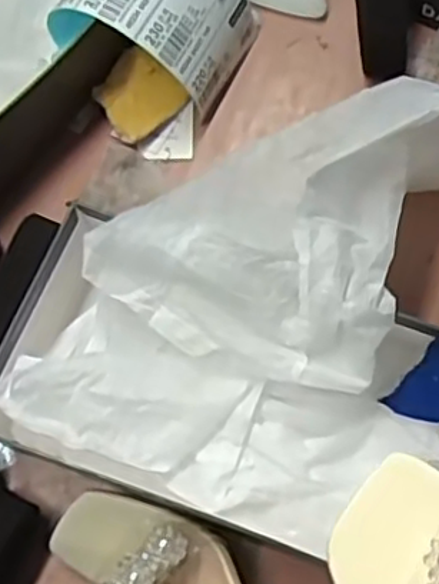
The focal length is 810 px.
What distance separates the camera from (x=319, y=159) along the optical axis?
0.536 metres

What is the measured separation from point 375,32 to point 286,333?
0.294 meters

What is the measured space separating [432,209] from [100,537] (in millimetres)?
321

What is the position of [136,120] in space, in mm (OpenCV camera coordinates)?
(-65, -137, 638)

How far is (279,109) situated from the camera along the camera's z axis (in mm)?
644

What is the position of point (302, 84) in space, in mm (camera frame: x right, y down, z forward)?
(68, -170, 647)

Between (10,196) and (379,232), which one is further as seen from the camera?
(10,196)

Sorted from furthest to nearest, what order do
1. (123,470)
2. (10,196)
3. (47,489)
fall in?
(10,196) > (47,489) > (123,470)

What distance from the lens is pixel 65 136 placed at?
25.53 inches

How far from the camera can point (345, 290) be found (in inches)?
19.54

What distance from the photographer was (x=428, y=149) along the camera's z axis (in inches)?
22.52

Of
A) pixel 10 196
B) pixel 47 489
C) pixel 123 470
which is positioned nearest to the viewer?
pixel 123 470

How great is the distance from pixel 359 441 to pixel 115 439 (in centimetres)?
15.5

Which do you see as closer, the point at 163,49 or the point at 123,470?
the point at 123,470

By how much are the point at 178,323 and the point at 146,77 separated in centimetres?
23.1

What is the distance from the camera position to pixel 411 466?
341mm

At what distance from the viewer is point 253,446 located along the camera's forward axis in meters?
0.518

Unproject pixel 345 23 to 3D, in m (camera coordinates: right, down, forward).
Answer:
(0.106, -0.226, 0.656)

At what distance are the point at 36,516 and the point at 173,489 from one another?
0.111m

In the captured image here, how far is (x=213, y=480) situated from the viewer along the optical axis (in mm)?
510

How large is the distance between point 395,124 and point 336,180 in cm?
5.4

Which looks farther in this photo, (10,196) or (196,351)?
(10,196)

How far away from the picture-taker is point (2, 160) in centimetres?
64.7
